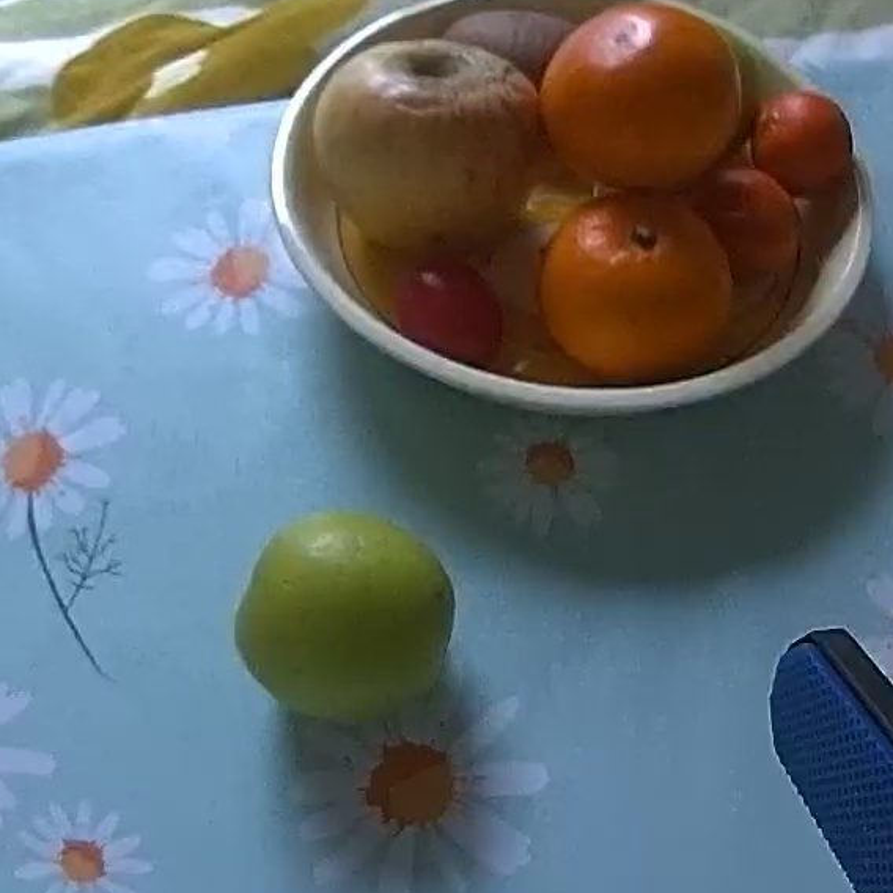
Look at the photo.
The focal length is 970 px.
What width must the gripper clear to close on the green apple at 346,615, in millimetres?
49 mm
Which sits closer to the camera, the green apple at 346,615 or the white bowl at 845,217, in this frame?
the green apple
